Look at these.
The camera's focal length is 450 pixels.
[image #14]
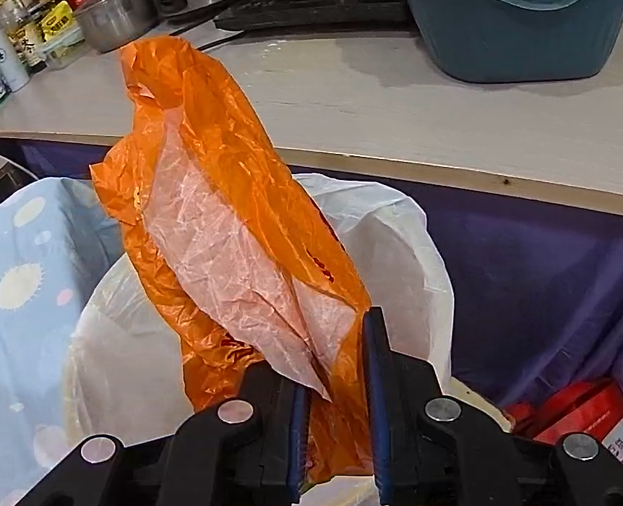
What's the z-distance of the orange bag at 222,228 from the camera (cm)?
10.1 cm
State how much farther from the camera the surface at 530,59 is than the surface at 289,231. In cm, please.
18.9 cm
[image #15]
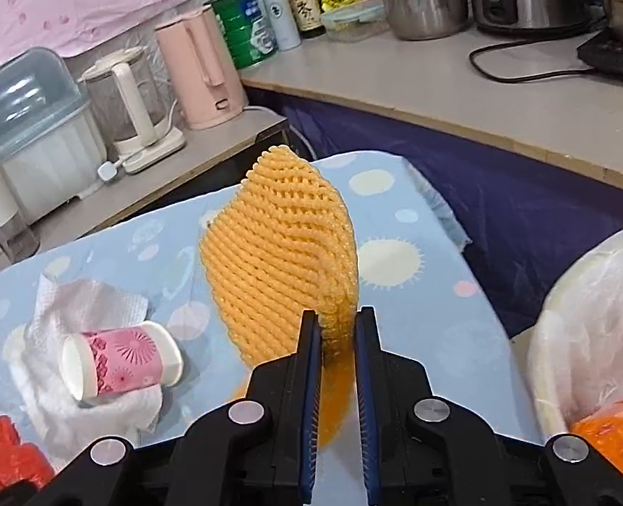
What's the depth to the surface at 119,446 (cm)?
6.8 cm
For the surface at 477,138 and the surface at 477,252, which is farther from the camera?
The surface at 477,252
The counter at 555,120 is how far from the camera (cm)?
44.3 cm
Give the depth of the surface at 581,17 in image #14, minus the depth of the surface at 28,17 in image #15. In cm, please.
-49.4 cm
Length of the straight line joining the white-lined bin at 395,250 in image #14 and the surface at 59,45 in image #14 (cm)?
91.0 cm
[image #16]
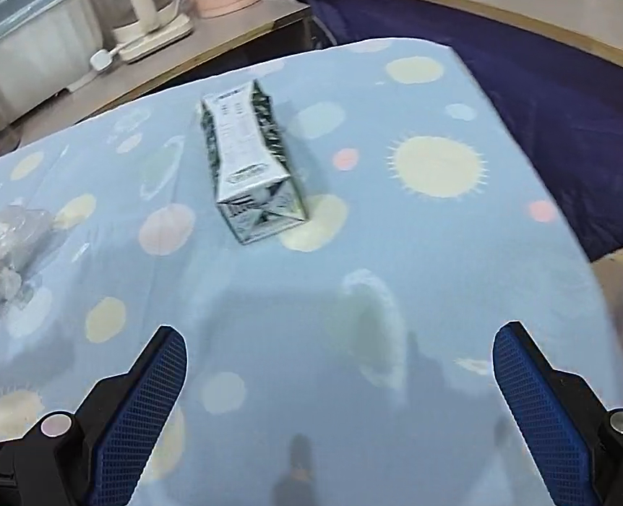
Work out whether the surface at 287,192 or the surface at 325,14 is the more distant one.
The surface at 325,14
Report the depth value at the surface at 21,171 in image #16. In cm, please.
44.6 cm
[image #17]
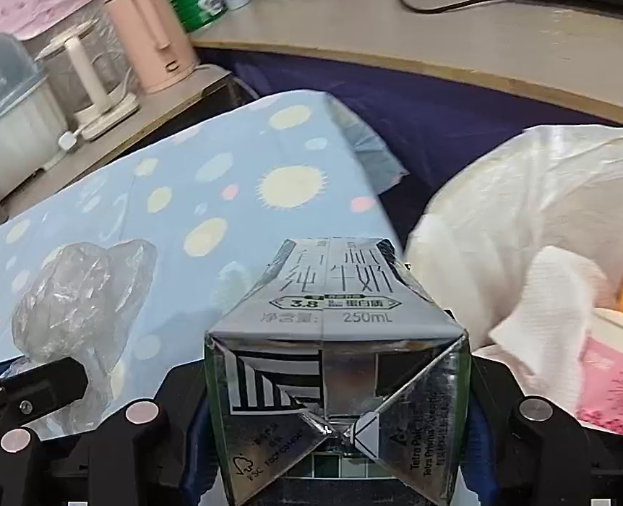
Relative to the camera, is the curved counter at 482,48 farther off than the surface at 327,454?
Yes
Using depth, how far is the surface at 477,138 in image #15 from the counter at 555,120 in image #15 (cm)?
9.6 cm
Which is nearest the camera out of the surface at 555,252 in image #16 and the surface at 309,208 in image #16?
The surface at 555,252 in image #16
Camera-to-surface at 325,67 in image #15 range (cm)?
81.2 cm
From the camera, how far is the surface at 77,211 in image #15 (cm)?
77.3 cm
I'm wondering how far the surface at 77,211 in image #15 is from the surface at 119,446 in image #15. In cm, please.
82.4 cm
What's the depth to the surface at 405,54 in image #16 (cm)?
39.8 cm
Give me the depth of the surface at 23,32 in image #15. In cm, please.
74.7 cm
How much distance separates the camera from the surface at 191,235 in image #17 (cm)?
41.3 cm
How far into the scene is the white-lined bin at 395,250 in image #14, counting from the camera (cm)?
28.1 cm
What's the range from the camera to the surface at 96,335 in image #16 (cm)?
26.1 cm
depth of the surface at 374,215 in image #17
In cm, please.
36.1 cm
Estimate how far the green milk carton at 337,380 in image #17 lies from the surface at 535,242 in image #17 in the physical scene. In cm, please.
32.8 cm
